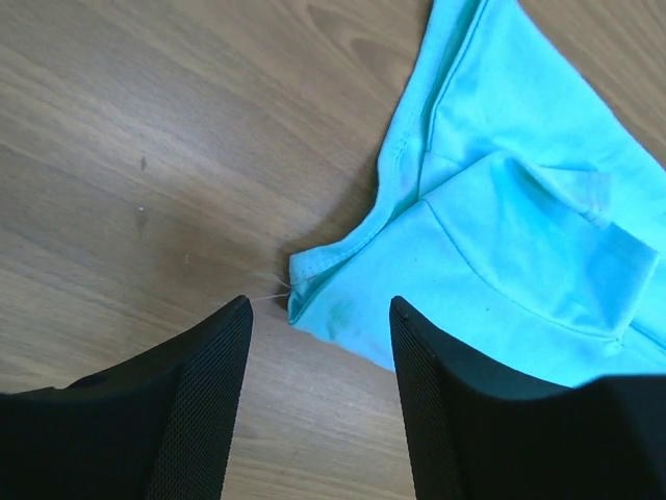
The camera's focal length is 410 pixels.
Find the distance between the surface at <608, 317> and the surface at <239, 327>. Reply in plain English. Measured point to point, the surface at <608, 317> and the surface at <239, 327> are 10.1 in apart.
The surface at <164, 471> nearer to the lens than the surface at <486, 232>? Yes or no? yes
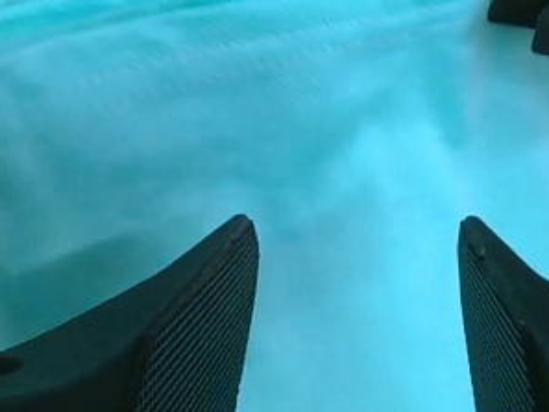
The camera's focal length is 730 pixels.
Find the distance between the surface at <134, 392> and the surface at <400, 26>. Reply in plain English. Measured point to point, the surface at <134, 392> and the surface at <400, 26> are 6.0 in apart.
The surface at <134, 392> nearer to the lens than the surface at <341, 248>? Yes or no? yes
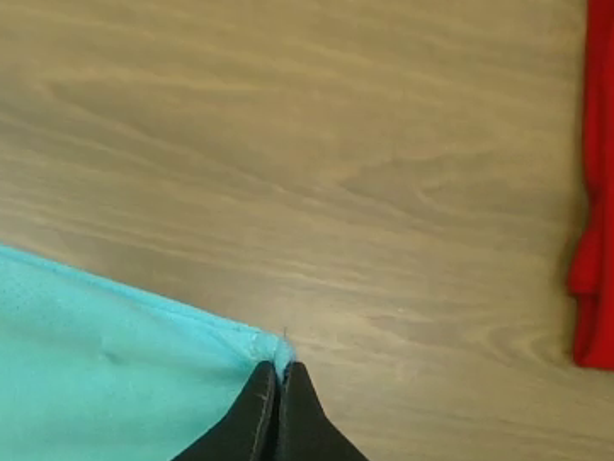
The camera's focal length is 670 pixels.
Find the distance between the surface at <500, 104> and the surface at <291, 172>. Reply in plain English. Measured point to point, the surface at <500, 104> and the surface at <291, 172> are 4.3 in apart.
